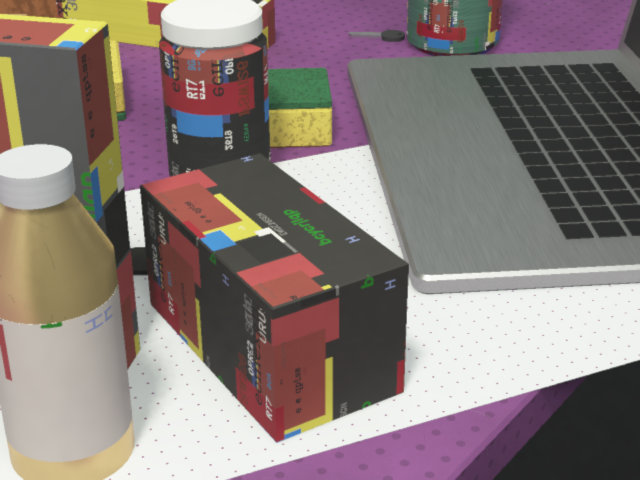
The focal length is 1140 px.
Going straight from the box at (276, 293) to the bottle at (59, 326) covers 4 inches.
From the viewpoint of this photo, the jar at (214, 83) is 26 inches away.
The nearer to the camera, of the bottle at (59, 326) and the spot at (280, 54), is the bottle at (59, 326).
The depth of the laptop at (509, 164) is 29 inches.
Judging by eye, the box at (276, 293) is 19 inches from the camera.
In camera coordinates, the spot at (174, 137) has a depth of 28 inches.
Of the spot at (446, 255) and the spot at (307, 390), nearest the camera position is the spot at (307, 390).
Taking depth into account, the jar at (214, 83) and the laptop at (509, 164) are 8 inches apart.
